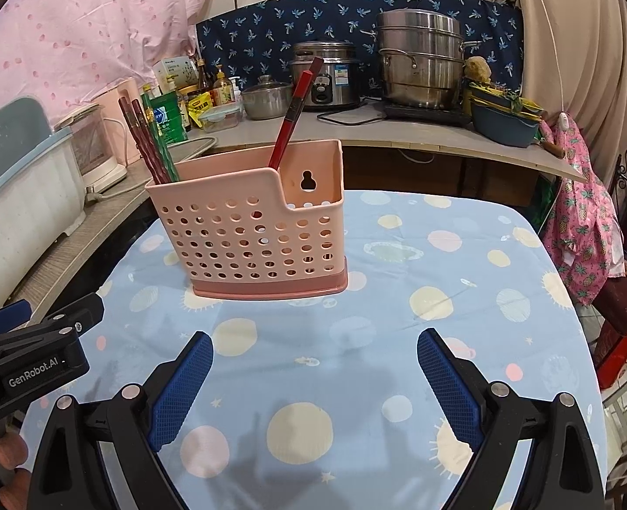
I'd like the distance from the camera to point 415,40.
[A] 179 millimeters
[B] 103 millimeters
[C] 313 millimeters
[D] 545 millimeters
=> D
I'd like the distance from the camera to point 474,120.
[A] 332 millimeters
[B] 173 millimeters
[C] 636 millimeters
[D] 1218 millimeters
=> C
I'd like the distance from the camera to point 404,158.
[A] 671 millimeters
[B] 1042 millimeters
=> A
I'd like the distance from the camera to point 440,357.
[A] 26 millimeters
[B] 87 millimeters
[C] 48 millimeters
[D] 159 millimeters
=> B
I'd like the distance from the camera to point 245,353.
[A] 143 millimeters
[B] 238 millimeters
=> B
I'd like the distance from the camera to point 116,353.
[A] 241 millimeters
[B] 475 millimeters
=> A
